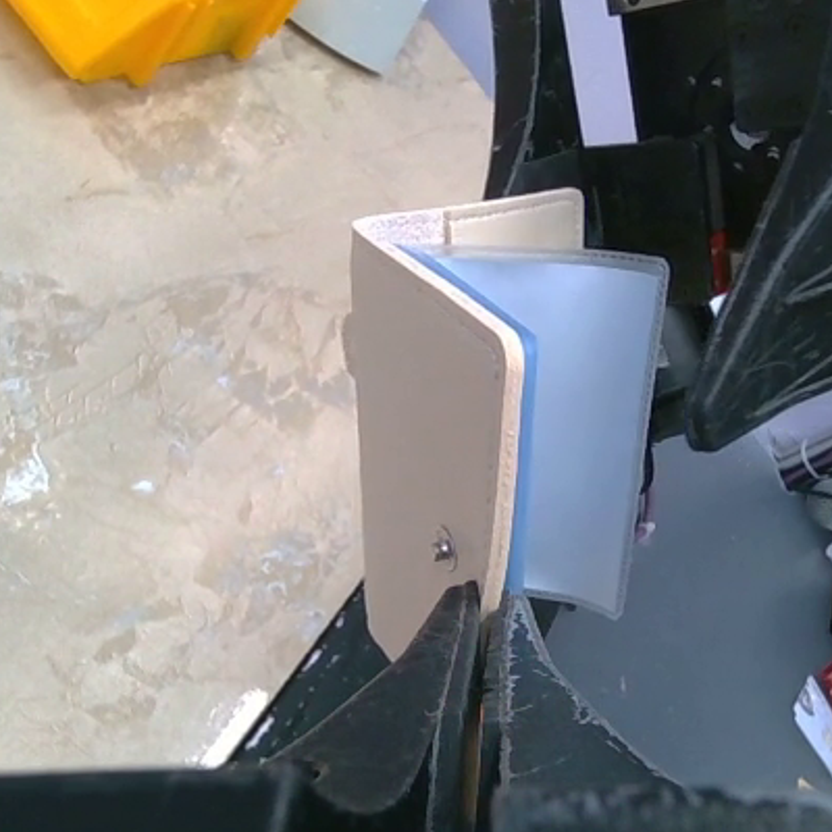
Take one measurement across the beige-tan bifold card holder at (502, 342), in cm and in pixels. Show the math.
Actual size ≈ 6.5 cm
Edge pixels: (359, 434), (648, 411)
Apparent size = √((648 - 359)² + (434 - 411)²) = 290 px
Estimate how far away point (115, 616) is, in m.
0.334
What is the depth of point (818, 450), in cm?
82.9
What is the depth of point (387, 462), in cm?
17.7
